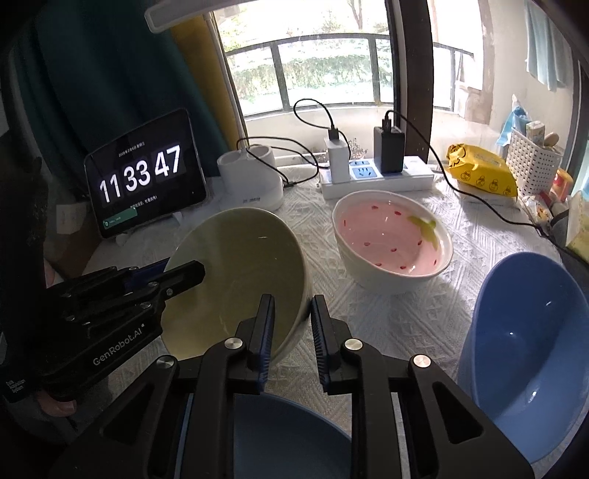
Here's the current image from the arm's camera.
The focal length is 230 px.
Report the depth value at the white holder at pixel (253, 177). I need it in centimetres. 33.6 centimetres
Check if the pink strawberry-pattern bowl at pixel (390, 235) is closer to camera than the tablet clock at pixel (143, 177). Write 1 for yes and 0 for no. 1
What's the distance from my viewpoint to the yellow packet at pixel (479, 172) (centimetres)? 24.0 centimetres
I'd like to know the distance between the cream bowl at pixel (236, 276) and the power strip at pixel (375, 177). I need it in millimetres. 251 millimetres
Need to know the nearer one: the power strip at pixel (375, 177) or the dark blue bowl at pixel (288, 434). the dark blue bowl
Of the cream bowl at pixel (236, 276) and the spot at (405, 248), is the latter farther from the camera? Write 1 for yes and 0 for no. 1
